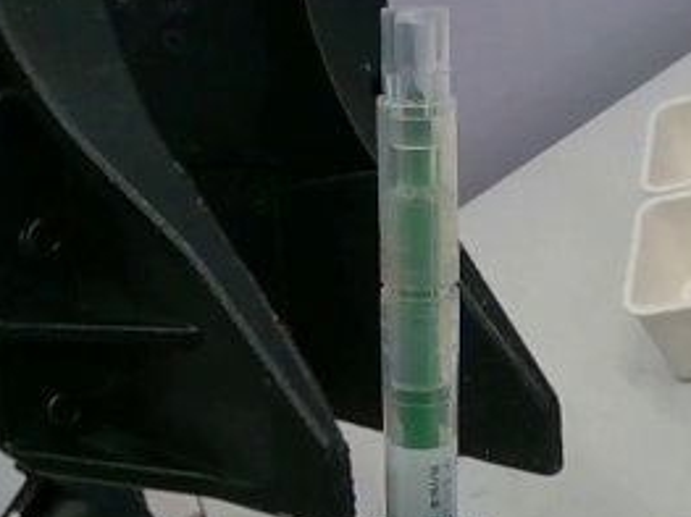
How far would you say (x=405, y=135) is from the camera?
0.118 meters

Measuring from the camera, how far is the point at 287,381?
13.4 cm

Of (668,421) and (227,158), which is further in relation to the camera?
(668,421)

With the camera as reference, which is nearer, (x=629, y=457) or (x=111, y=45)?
(x=111, y=45)

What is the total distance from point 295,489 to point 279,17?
10.1 cm

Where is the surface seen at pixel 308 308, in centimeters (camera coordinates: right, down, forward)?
(-0.7, 1.0, 19.6)

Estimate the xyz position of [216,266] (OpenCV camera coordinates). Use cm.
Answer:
(-1.7, 0.1, 14.4)

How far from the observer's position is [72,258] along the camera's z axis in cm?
16.8

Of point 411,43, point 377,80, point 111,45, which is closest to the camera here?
point 411,43

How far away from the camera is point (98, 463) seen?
0.165 meters

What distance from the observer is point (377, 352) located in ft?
0.598

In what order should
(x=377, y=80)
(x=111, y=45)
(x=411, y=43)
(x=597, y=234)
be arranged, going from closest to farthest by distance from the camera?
1. (x=411, y=43)
2. (x=111, y=45)
3. (x=377, y=80)
4. (x=597, y=234)

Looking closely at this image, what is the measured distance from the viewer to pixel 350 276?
186 mm

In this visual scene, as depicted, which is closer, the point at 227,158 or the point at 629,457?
the point at 227,158

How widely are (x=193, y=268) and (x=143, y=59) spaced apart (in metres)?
0.063

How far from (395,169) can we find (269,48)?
89 mm

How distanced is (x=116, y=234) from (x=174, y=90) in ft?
0.155

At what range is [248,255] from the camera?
19.9cm

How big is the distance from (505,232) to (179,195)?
1.955ft

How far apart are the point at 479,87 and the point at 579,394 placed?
307 mm

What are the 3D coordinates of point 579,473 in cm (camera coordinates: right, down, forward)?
(12.4, 11.3, 53.1)

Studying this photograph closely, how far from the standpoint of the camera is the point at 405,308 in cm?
12.4

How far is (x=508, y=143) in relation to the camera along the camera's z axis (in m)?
0.829
